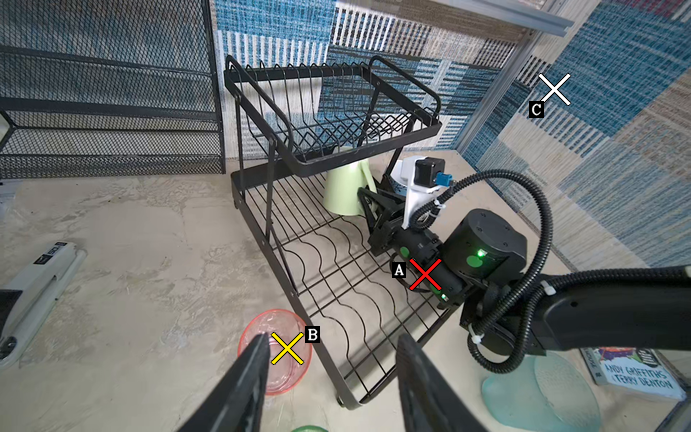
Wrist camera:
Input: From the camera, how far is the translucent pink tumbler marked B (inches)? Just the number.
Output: 14.2
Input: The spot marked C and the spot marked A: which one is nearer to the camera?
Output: spot marked A
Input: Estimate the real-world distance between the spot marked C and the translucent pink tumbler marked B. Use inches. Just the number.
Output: 33.9
